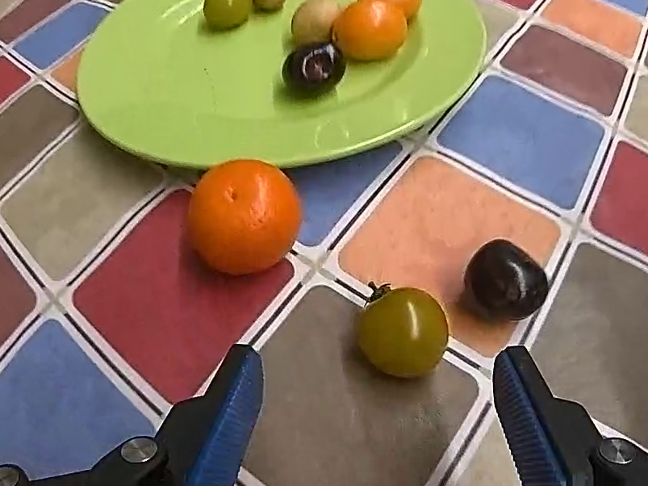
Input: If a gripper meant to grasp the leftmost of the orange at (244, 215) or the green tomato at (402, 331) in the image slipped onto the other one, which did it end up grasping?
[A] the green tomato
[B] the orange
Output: [A]
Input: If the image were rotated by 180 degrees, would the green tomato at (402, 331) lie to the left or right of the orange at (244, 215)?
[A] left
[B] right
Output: [A]
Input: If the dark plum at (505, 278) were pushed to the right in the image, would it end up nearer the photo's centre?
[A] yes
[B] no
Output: [B]
